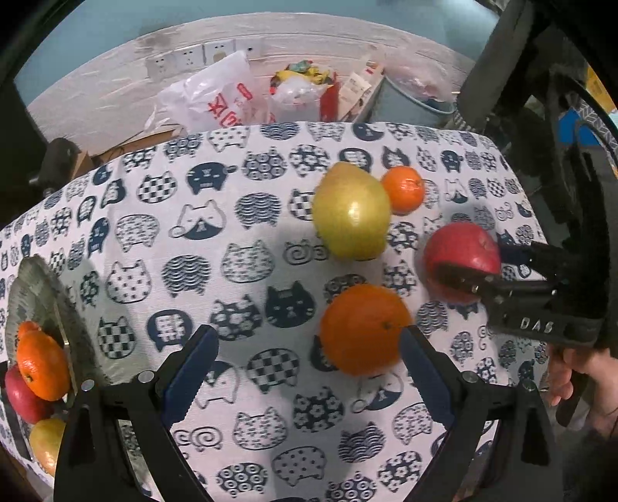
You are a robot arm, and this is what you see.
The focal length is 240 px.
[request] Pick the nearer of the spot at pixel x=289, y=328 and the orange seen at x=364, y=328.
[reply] The orange seen at x=364, y=328
